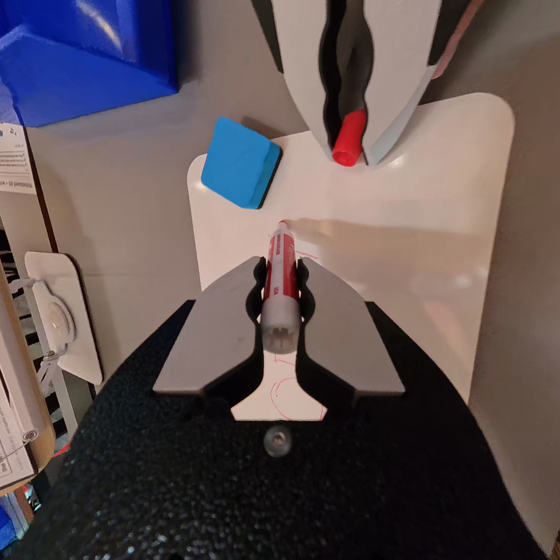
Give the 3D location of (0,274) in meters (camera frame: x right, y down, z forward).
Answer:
(-0.311, -0.006, 0.262)

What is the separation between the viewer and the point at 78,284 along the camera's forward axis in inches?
13.89

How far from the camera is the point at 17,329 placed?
273 mm

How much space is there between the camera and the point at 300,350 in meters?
0.073

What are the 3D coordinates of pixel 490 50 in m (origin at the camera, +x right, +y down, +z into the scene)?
(0.107, -0.117, 0.120)

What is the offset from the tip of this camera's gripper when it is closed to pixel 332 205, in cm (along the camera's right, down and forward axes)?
(3.9, -4.3, 2.7)

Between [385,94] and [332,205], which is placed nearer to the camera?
[385,94]

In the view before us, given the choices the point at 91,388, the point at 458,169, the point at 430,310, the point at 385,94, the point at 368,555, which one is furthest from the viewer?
the point at 91,388

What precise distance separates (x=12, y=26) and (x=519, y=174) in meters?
0.531

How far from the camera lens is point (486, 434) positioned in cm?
16.2

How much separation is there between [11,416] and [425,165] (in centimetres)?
48.7

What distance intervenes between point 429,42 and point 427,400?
0.401 ft

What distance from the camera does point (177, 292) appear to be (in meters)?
0.267

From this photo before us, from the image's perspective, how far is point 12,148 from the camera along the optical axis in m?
0.350

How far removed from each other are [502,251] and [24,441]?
1.650 ft

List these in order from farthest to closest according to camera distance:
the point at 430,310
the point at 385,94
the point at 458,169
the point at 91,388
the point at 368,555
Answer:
the point at 91,388 → the point at 430,310 → the point at 458,169 → the point at 385,94 → the point at 368,555

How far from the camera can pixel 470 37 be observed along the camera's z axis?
0.399ft

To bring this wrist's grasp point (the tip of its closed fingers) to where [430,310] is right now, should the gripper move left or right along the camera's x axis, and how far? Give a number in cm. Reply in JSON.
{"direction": "right", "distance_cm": 10.2}

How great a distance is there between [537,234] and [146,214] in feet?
1.048

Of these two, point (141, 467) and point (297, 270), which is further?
point (297, 270)

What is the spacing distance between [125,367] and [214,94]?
0.214 meters

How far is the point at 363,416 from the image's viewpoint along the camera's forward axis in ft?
0.198

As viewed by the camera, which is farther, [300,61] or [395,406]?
[300,61]

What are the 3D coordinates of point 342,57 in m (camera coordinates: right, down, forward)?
(0.039, -0.140, 0.148)

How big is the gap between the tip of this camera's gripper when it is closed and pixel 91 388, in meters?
0.501

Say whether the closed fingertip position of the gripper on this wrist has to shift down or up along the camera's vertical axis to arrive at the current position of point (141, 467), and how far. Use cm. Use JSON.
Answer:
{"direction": "down", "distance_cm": 4.7}

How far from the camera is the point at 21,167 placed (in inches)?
13.85
